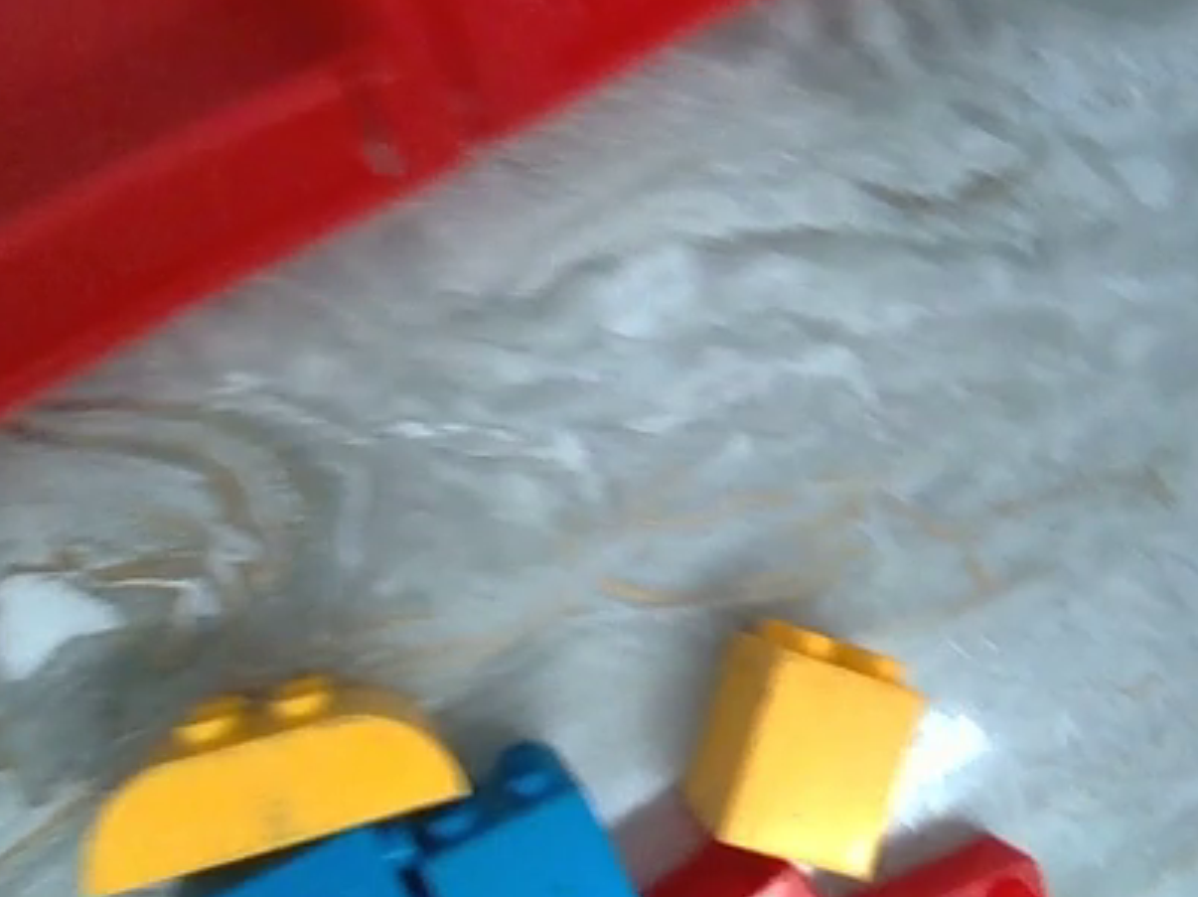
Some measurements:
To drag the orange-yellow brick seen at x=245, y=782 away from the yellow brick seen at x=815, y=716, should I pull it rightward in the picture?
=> No.
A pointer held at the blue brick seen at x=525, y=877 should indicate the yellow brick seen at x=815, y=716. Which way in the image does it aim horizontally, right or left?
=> Right.
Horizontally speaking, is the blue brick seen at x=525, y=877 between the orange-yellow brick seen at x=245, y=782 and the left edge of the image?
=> No.
